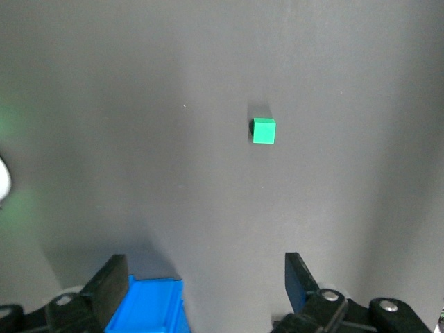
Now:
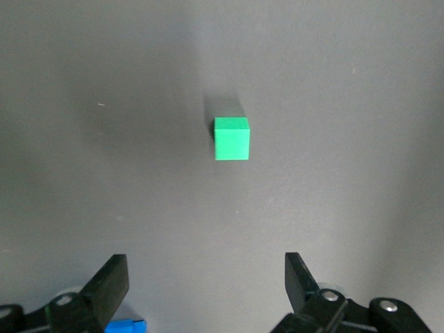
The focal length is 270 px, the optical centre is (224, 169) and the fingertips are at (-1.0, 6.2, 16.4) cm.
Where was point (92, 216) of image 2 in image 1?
[161, 184]
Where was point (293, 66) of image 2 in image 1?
[303, 88]
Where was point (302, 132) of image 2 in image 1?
[309, 130]
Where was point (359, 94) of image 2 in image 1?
[346, 107]
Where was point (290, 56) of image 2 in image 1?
[302, 82]
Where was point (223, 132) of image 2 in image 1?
[258, 124]
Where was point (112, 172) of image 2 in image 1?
[181, 151]
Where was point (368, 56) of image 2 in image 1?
[350, 84]
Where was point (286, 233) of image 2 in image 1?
[297, 207]
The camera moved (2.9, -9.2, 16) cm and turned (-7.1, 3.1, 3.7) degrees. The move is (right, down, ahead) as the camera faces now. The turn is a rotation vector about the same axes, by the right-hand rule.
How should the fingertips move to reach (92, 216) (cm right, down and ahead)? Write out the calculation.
In image 1: (161, 184)
Lens distortion: small
Corrected for the turn = (161, 184) rotated by (7.1, -3.1, -3.7) degrees = (145, 155)
Disparity in y = 155 - 216 = -61 px
Pixels from centre = 155 - 169 = -14 px
Depth = (focal length * move down - pixels from centre * move ahead) / disparity = (270 * (-9.2) - (-14) * 16) / (-61) = (-2484 - (-224)) / (-61) = -2260 / (-61) = 37.0 cm
Right of the camera = (x - centre x) * depth / focal length = (92 - 224) * 37.0 / 270 = -18.1 cm
Down from the camera = (y - centre y) * depth / focal length = (216 - 169) * 37.0 / 270 = 6.4 cm
From the fingertips = (right, down, depth) - fingertips = (-18.1, 6.4, 37.0) - (-1.0, 6.2, 16.4) = (-17.1, 0.2, 20.6) cm
Between the fingers? no
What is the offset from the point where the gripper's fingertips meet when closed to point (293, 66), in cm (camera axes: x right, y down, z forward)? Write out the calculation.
In image 1: (303, 88)
Lens distortion: small
Corrected for the turn = (303, 88) rotated by (7.1, -3.1, -3.7) degrees = (284, 47)
Disparity in y = 47 - 66 = -19 px
Pixels from centre = 47 - 169 = -122 px
Depth = (focal length * move down - pixels from centre * move ahead) / disparity = (270 * (-9.2) - (-122) * 16) / (-19) = (-2484 - (-1952)) / (-19) = -532 / (-19) = 28.0 cm
Right of the camera = (x - centre x) * depth / focal length = (293 - 224) * 28.0 / 270 = 7.2 cm
Down from the camera = (y - centre y) * depth / focal length = (66 - 169) * 28.0 / 270 = -10.7 cm
From the fingertips = (right, down, depth) - fingertips = (7.2, -10.7, 28.0) - (-1.0, 6.2, 16.4) = (8.2, -16.9, 11.6) cm
Between the fingers? no
